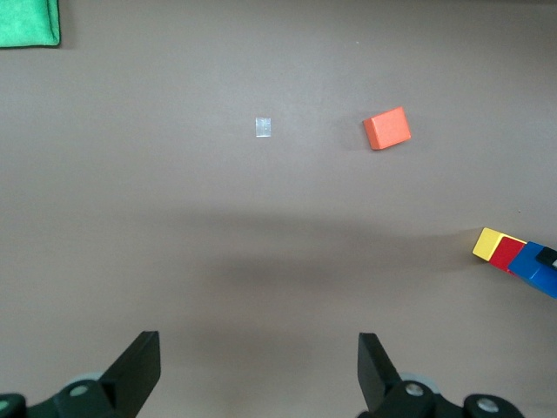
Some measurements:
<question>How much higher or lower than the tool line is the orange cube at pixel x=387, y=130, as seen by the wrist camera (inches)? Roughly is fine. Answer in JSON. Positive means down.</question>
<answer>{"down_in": -6}</answer>
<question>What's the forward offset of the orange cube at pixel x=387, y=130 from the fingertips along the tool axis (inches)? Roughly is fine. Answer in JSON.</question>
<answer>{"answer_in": 14}</answer>
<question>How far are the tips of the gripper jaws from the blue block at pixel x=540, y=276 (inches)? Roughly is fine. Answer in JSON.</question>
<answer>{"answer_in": 17}</answer>
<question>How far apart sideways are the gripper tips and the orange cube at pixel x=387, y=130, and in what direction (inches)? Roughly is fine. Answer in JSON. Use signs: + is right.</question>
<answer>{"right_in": 7}</answer>
